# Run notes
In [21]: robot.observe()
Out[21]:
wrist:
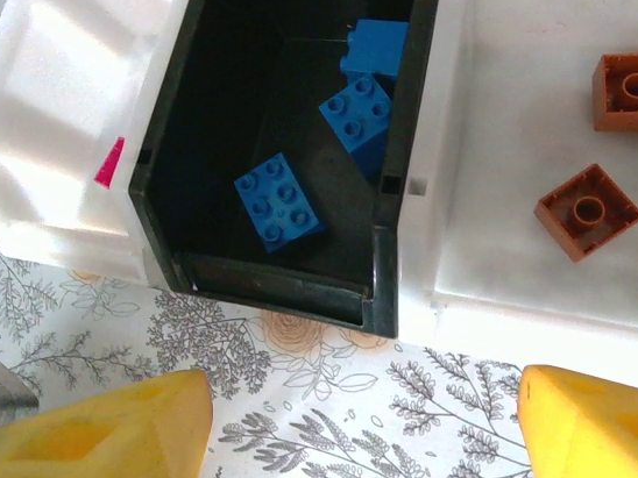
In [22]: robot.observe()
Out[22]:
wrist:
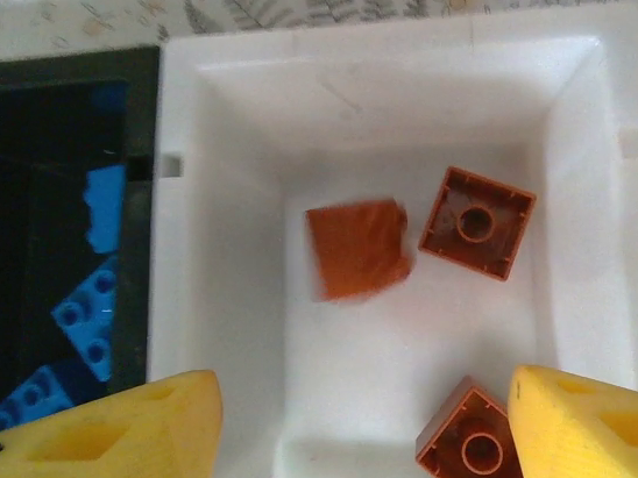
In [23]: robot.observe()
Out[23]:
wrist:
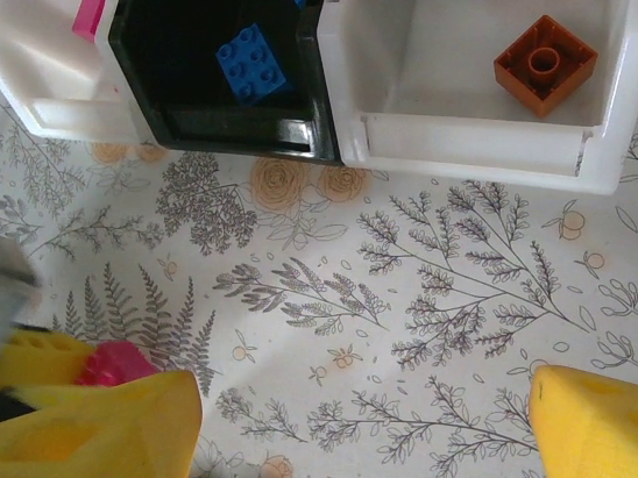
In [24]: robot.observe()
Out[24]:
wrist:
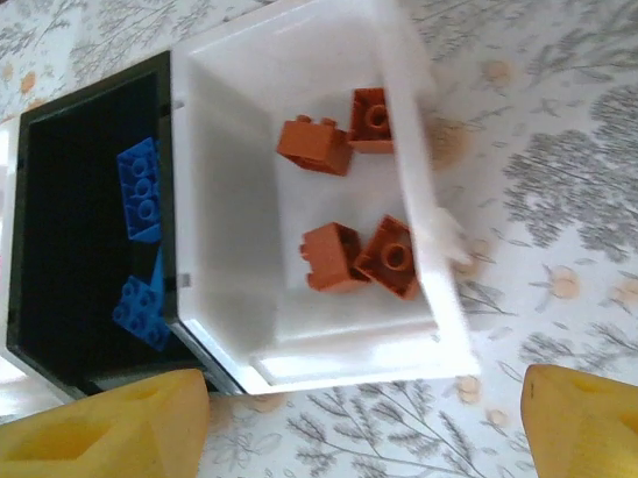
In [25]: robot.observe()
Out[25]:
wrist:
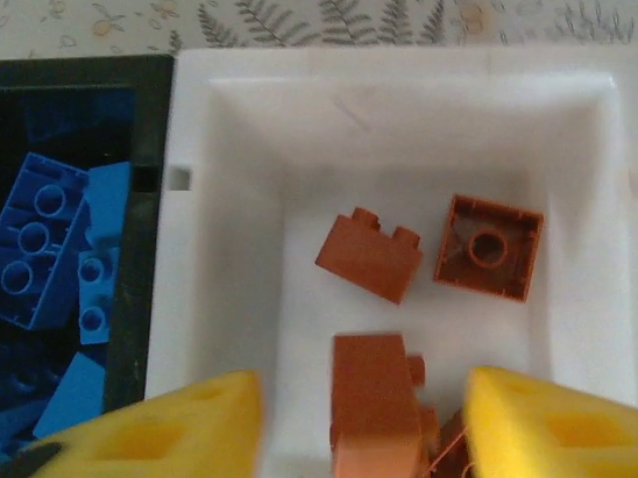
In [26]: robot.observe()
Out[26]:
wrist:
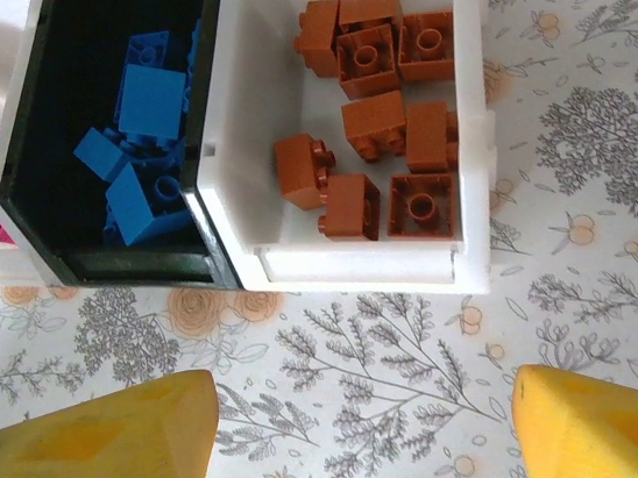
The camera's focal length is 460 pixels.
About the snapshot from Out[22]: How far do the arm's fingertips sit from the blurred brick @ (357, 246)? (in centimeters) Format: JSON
{"value_cm": 6.5}
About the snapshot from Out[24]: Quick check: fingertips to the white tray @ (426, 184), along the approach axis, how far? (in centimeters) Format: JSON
{"value_cm": 9.1}
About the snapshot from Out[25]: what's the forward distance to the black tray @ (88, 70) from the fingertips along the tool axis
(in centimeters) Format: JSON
{"value_cm": 6.1}
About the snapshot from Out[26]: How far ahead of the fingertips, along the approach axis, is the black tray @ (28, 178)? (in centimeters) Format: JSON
{"value_cm": 15.5}
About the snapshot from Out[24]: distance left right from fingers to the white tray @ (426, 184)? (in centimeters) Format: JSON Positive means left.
{"left_cm": -2.5}
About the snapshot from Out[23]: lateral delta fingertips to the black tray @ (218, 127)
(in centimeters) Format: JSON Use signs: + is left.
{"left_cm": 7.6}
